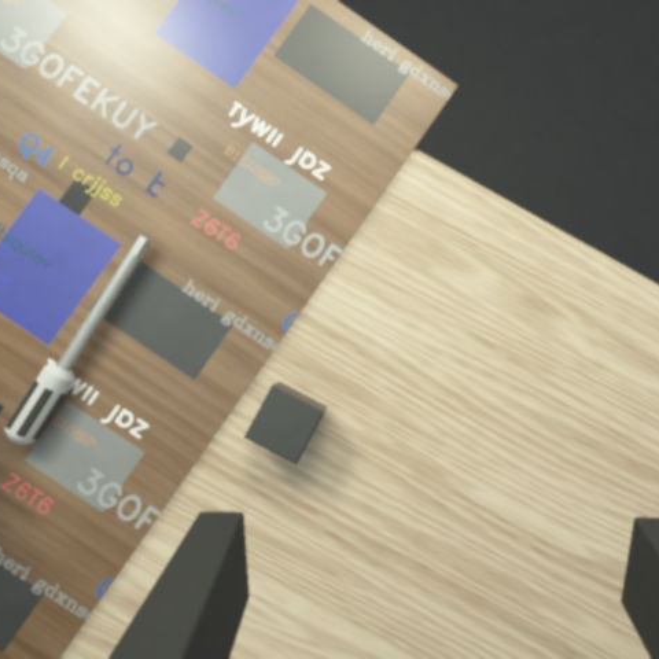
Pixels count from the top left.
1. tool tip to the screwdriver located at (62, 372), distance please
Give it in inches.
9.3 inches
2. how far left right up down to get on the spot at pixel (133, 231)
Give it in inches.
Left 5.5 inches, then up 1.4 inches
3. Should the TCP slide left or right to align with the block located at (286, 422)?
Left
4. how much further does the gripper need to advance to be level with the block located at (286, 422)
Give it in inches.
6.0 inches
